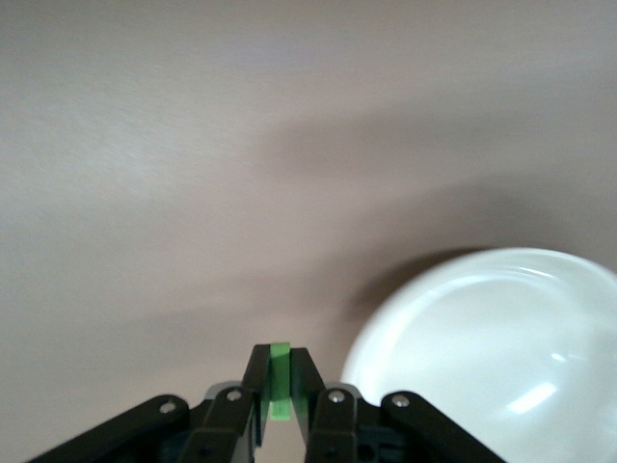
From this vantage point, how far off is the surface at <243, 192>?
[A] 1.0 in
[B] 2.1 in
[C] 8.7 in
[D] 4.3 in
C
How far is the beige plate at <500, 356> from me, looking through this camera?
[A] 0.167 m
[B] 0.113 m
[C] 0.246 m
C
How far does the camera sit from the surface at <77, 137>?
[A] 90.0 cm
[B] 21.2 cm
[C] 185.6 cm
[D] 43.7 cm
B
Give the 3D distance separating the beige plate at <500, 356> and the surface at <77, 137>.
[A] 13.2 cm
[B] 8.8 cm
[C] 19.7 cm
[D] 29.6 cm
D
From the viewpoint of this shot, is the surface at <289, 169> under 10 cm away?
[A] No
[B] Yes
A
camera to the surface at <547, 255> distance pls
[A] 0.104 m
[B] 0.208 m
B
